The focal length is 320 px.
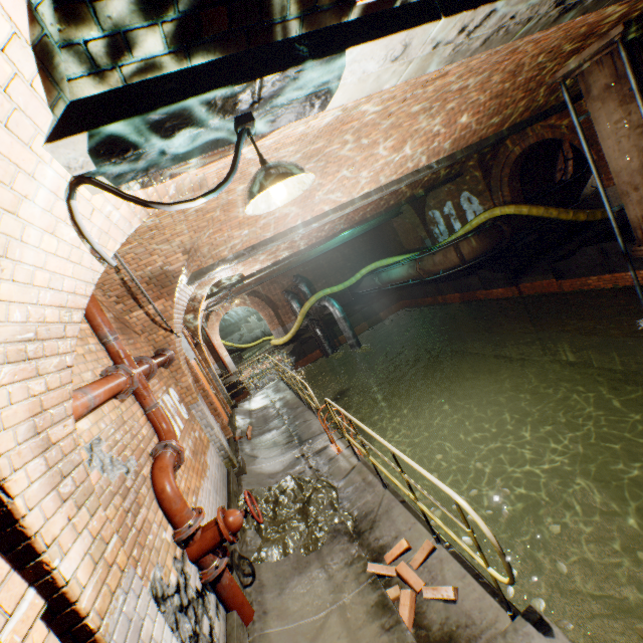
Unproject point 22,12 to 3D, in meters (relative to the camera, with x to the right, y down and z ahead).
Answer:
(-0.98, -1.01, 1.06)

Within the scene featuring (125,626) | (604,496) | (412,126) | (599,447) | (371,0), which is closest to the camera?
(125,626)

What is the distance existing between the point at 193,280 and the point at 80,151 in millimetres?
4904

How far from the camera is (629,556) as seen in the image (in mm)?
7148

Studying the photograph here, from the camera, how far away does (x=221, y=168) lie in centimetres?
336

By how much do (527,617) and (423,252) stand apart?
13800 millimetres

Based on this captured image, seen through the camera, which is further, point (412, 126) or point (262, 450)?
point (262, 450)

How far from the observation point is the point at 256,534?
15.1 ft

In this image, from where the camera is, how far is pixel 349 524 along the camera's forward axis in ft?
14.5

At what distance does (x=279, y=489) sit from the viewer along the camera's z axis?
5.40m

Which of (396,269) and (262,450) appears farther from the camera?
(396,269)

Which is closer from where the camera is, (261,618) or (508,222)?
(261,618)

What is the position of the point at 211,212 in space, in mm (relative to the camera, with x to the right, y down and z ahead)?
(-1583, -1568, 4625)

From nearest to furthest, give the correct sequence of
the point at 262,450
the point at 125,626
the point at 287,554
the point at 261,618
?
1. the point at 125,626
2. the point at 261,618
3. the point at 287,554
4. the point at 262,450

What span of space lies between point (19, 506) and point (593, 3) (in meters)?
5.44

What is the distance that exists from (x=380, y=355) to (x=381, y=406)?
405cm

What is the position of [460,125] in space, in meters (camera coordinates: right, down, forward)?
(2.89, -4.08, 6.68)

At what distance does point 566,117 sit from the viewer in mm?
10055

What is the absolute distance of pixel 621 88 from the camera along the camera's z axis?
20.8 feet

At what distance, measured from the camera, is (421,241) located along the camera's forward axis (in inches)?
803

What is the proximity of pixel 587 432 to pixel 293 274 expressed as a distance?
55.8 ft

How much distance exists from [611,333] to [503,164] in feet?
25.2

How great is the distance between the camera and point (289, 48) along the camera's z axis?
171cm
